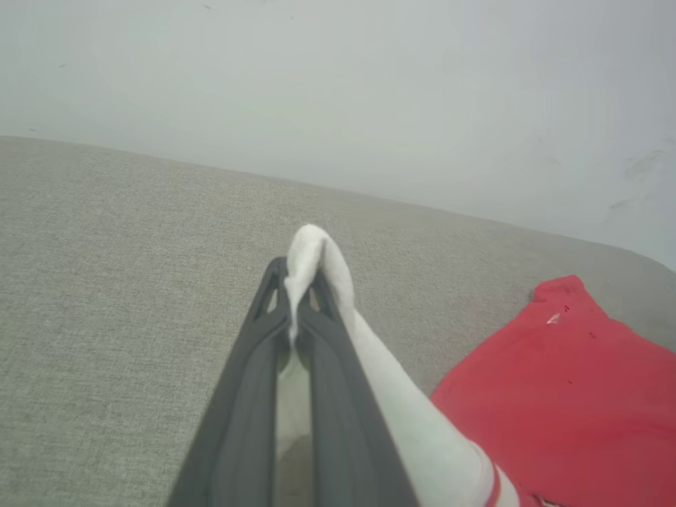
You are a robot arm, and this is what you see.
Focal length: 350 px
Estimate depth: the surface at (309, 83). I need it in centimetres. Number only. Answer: 51.8
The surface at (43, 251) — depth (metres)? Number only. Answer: 0.222
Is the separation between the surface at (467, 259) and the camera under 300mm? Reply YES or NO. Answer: NO.
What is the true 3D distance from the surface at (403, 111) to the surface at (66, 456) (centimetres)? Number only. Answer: 58.3
